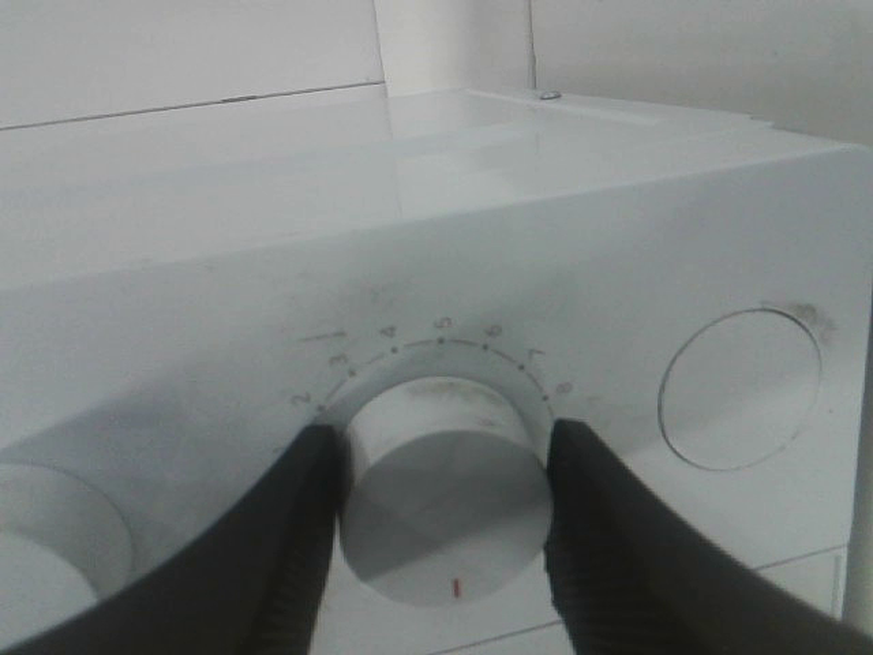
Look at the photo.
Prompt: Which way and how far, horizontally and vertically, to line the fingers up with the flat round button, in centimeters?
Response: The lateral and vertical move bringing the gripper in line with the flat round button is 6.0 centimetres right and 0.8 centimetres up.

Prompt: would 4 centimetres of forward travel leave the gripper short of the flat round button
Response: Nope.

